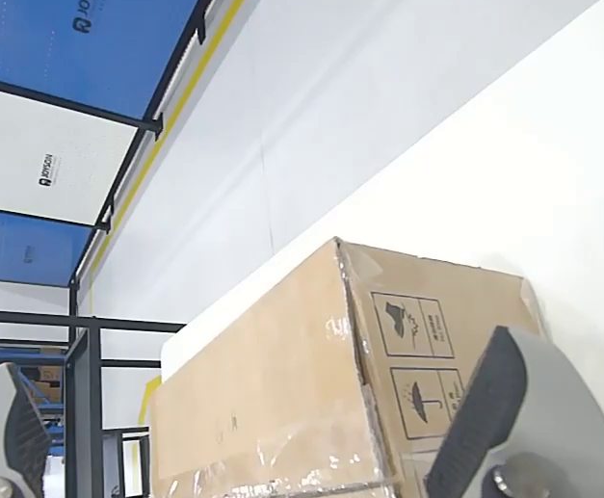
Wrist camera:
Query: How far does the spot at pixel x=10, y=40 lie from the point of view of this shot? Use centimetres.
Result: Its depth is about 243.2 centimetres.
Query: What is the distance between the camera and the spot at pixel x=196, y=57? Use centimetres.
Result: It's about 268.8 centimetres away.
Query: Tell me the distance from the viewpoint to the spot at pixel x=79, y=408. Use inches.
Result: Roughly 38.6 inches from the viewpoint.
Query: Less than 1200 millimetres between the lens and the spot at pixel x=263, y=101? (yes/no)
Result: No
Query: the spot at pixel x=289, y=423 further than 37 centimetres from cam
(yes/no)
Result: No
